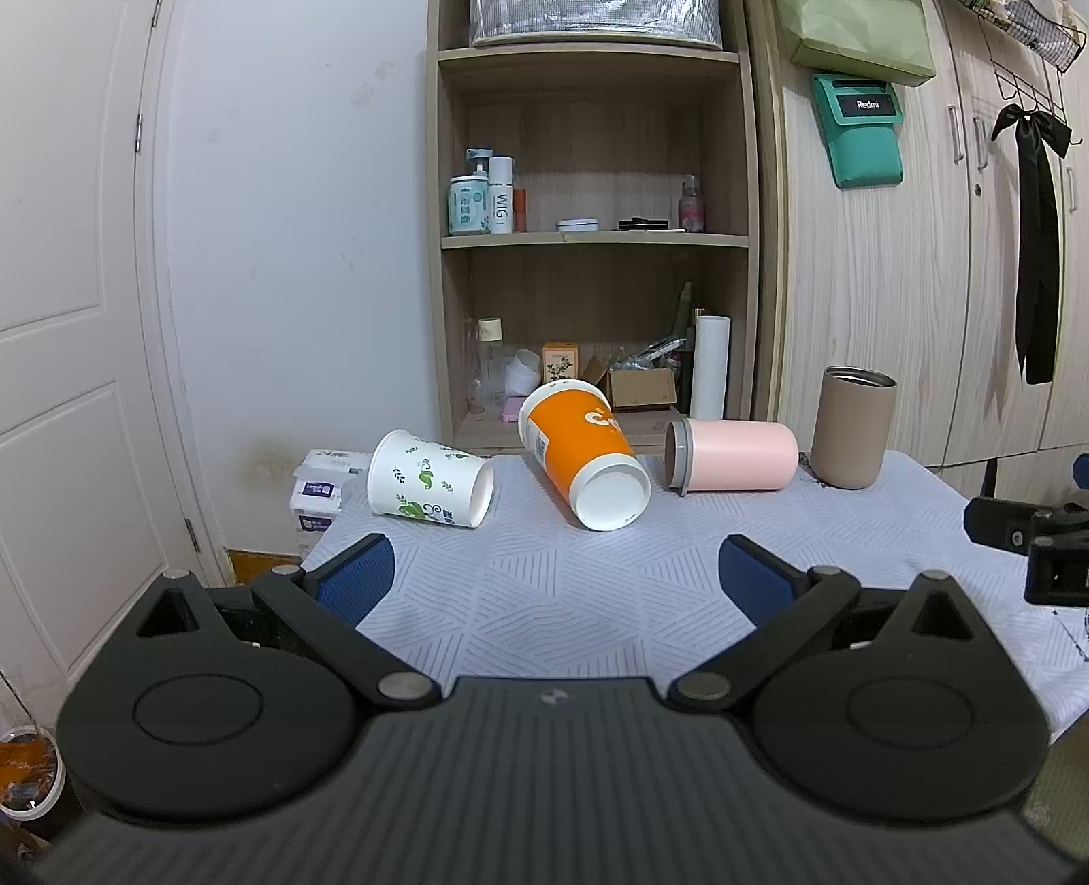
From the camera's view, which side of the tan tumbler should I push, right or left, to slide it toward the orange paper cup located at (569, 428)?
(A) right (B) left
A
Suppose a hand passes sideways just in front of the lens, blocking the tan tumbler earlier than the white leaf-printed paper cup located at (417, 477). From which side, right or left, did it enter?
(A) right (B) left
A
